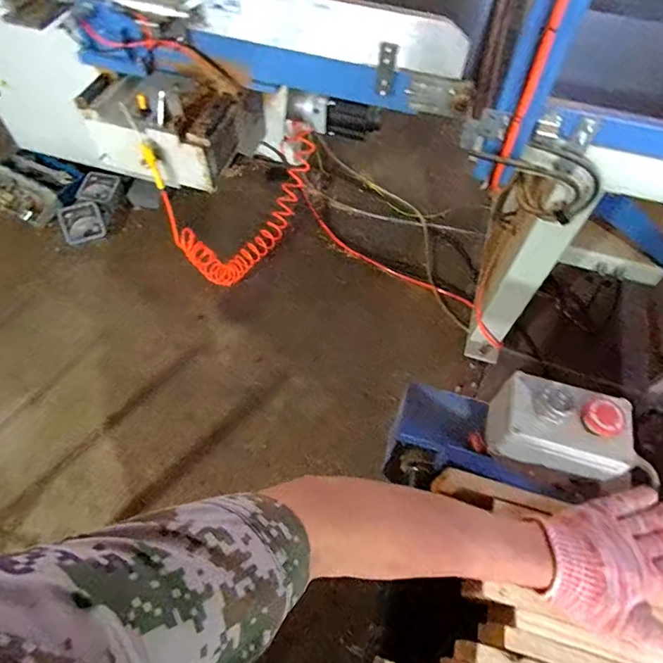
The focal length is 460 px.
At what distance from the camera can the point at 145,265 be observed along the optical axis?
186.1cm

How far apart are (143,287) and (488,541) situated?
5.618 feet

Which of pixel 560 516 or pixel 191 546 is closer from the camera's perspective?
pixel 191 546

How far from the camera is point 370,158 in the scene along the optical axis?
2.105 m

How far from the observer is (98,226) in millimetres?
1866

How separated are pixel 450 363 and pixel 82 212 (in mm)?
1578

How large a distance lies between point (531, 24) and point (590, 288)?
1.103m

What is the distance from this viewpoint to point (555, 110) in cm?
91.1

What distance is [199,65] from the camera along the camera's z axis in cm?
122.9

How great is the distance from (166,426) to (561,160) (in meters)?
1.353

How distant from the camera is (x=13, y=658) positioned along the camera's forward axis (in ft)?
0.585

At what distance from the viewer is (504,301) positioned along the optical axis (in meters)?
1.371

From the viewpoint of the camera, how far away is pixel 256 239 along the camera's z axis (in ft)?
5.970

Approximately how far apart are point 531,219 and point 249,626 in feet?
3.900

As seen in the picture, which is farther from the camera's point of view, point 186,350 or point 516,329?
point 516,329

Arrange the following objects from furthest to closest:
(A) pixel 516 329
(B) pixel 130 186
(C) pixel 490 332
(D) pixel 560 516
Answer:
(B) pixel 130 186 > (A) pixel 516 329 > (C) pixel 490 332 > (D) pixel 560 516

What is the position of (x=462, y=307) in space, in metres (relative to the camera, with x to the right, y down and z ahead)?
(0.510, -0.092, 1.801)

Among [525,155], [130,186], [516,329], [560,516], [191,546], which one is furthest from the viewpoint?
[130,186]

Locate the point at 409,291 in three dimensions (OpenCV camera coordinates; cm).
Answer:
(30.5, -15.7, 180.4)

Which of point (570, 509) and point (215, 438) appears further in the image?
point (215, 438)

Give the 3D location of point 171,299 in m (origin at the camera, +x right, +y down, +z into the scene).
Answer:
(-0.630, -0.126, 1.826)

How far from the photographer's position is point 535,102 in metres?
0.824

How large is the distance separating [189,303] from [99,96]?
767 millimetres
